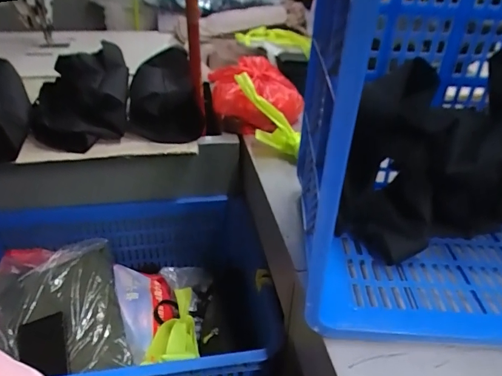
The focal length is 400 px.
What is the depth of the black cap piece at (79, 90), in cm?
83.1
